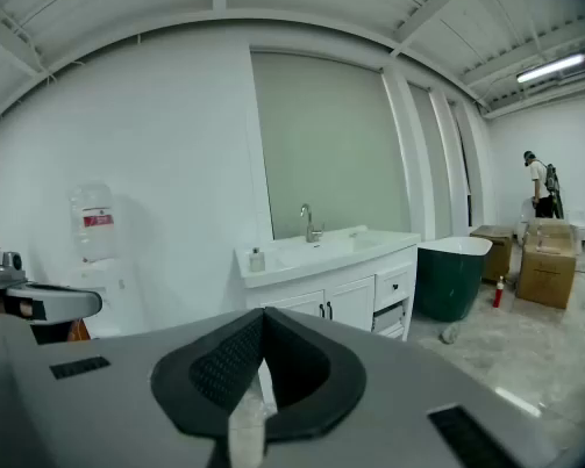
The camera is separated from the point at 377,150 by 1628 millimeters.
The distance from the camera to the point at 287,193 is 1335 millimeters.
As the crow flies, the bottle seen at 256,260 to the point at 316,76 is 1802 millimeters.
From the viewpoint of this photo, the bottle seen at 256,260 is 745 millimeters away.
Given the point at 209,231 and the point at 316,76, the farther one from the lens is the point at 316,76.
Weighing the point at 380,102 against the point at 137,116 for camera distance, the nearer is the point at 137,116.
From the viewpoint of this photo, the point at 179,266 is 997 millimeters away.
